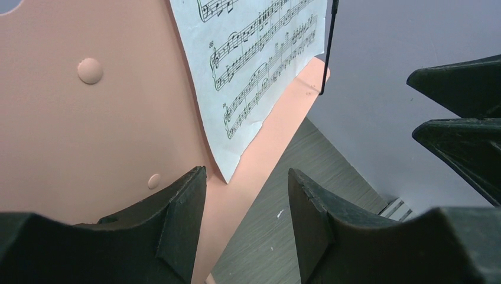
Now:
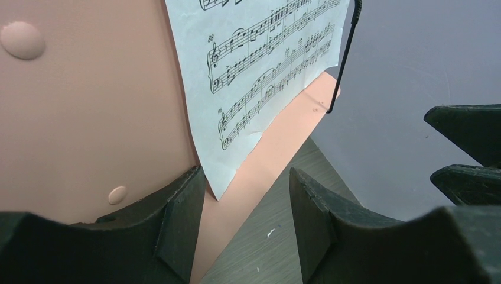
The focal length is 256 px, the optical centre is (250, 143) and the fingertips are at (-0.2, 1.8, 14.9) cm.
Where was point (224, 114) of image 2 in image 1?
[227, 108]
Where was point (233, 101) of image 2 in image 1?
[234, 95]
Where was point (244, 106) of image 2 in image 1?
[244, 99]
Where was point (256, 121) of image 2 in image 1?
[256, 112]
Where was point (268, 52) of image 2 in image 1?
[260, 49]
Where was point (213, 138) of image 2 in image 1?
[220, 129]
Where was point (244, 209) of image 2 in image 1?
[248, 195]
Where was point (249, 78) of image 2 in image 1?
[246, 74]
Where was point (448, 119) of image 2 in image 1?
[428, 80]
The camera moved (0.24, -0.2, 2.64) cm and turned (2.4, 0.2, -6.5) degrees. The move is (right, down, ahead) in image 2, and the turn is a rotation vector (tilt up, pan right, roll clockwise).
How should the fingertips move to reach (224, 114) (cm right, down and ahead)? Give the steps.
In image 1: (227, 108)
Lens distortion: small
With the camera's turn undone = (227, 108) rotated by (-2.4, -0.2, 6.5) degrees = (230, 116)
Parallax in x = 230 - 224 = 6 px, too small to triangulate
Depth by eye ≈ 14.2 cm
Right of the camera = (x - centre x) · depth / focal length = (224 - 250) · 14.2 / 256 = -1.4 cm
Down from the camera = (y - centre y) · depth / focal length = (114 - 143) · 14.2 / 256 = -1.6 cm
From the fingertips = (right, down, depth) - fingertips = (-1.4, -1.6, 14.2) - (-0.2, 1.8, 14.9) = (-1.2, -3.4, -0.7) cm
Between the fingers? no
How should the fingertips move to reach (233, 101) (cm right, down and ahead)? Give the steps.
In image 1: (234, 95)
Lens distortion: small
With the camera's turn undone = (234, 95) rotated by (-2.4, -0.2, 6.5) degrees = (238, 104)
Parallax in x = 238 - 233 = 5 px, too small to triangulate
Depth by eye ≈ 14.6 cm
Right of the camera = (x - centre x) · depth / focal length = (233 - 250) · 14.6 / 256 = -1.0 cm
Down from the camera = (y - centre y) · depth / focal length = (101 - 143) · 14.6 / 256 = -2.4 cm
From the fingertips = (right, down, depth) - fingertips = (-1.0, -2.4, 14.6) - (-0.2, 1.8, 14.9) = (-0.8, -4.2, -0.3) cm
Between the fingers? no
